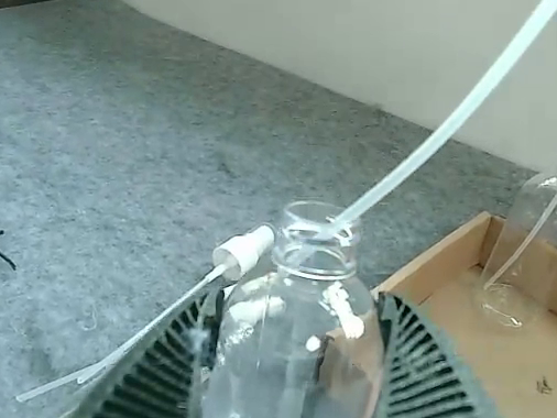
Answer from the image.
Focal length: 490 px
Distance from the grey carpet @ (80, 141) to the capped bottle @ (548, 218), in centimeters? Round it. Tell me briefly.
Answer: About 34 cm apart.
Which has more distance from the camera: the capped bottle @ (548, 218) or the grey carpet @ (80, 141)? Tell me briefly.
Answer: That's the grey carpet.
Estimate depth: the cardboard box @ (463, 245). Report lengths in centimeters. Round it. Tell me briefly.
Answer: 29 cm, roughly.
